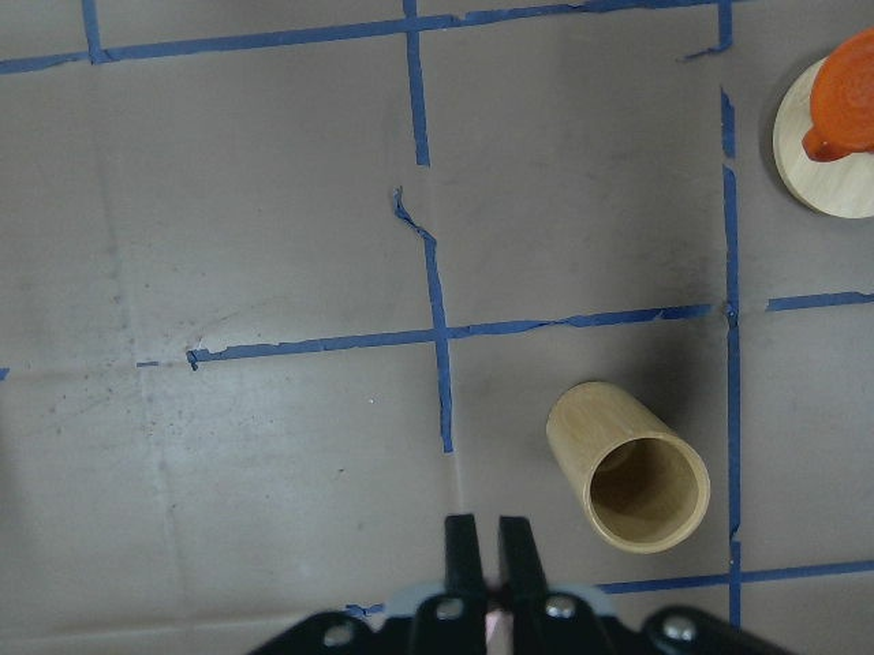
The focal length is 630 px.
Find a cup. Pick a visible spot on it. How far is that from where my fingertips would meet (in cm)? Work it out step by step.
Where the fingertips would meet: at (487, 560), depth: about 16.0 cm
Cup: at (638, 481), depth: about 49.1 cm
Ahead = object depth - fingertip depth = 49.1 - 16.0 = 33.1 cm
Right of the fingertips: about 14.0 cm
Down from the fingertips: about 6.3 cm
Distance = sqrt(ahead^2 + right^2 + down^2) = sqrt(33.1^2 + 14.0^2 + 6.3^2) = 36.5 cm
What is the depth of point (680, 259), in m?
0.506
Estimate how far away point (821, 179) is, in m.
0.483
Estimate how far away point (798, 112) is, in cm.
47.5
